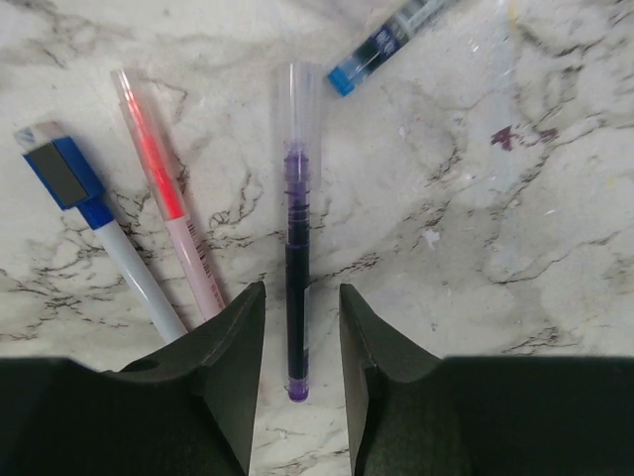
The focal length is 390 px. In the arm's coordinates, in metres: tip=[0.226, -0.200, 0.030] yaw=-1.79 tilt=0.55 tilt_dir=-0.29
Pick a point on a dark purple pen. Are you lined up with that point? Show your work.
Dark purple pen: pixel (294, 258)
Going straight down, the gripper lands at: (302, 285)
Offset right in the image: about -0.003 m
Offset up in the image: about 0.012 m
Image right, in the arm's axes = (cos(yaw), sin(yaw)) = (cos(-1.79), sin(-1.79)) = (-0.217, -0.976)
Image up, in the arm's axes = (-sin(yaw), cos(yaw)) = (0.976, -0.217)
Move = offset right * image right + offset up * image up = -0.003 * (-0.217, -0.976) + 0.012 * (0.976, -0.217) = (0.012, 0.000) m
New position = tip + move = (0.226, -0.200) + (0.012, 0.000) = (0.238, -0.200) m
Length of the move = sqrt(0.012^2 + 0.000^2) = 0.012 m
Lined up (within 0.02 m)? 0.012 < 0.02, so yes
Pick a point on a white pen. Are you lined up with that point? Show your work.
White pen: pixel (134, 273)
Going straight down, the gripper lands at: (302, 285)
Offset right in the image: about -0.066 m
Offset up in the image: about 0.006 m
Image right, in the arm's axes = (cos(yaw), sin(yaw)) = (cos(-1.79), sin(-1.79)) = (-0.217, -0.976)
Image up, in the arm's axes = (-sin(yaw), cos(yaw)) = (0.976, -0.217)
Move = offset right * image right + offset up * image up = -0.066 * (-0.217, -0.976) + 0.006 * (0.976, -0.217) = (0.020, 0.063) m
New position = tip + move = (0.226, -0.200) + (0.020, 0.063) = (0.246, -0.137) m
Length of the move = sqrt(0.020^2 + 0.063^2) = 0.066 m
Lined up (within 0.02 m)? 0.066 >= 0.02, so no
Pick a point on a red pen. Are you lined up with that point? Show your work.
Red pen: pixel (163, 193)
Going straight down, the gripper lands at: (302, 285)
Offset right in the image: about -0.050 m
Offset up in the image: about 0.037 m
Image right, in the arm's axes = (cos(yaw), sin(yaw)) = (cos(-1.79), sin(-1.79)) = (-0.217, -0.976)
Image up, in the arm's axes = (-sin(yaw), cos(yaw)) = (0.976, -0.217)
Move = offset right * image right + offset up * image up = -0.050 * (-0.217, -0.976) + 0.037 * (0.976, -0.217) = (0.047, 0.041) m
New position = tip + move = (0.226, -0.200) + (0.047, 0.041) = (0.273, -0.159) m
Length of the move = sqrt(0.047^2 + 0.041^2) = 0.062 m
Lined up (within 0.02 m)? 0.062 >= 0.02, so no
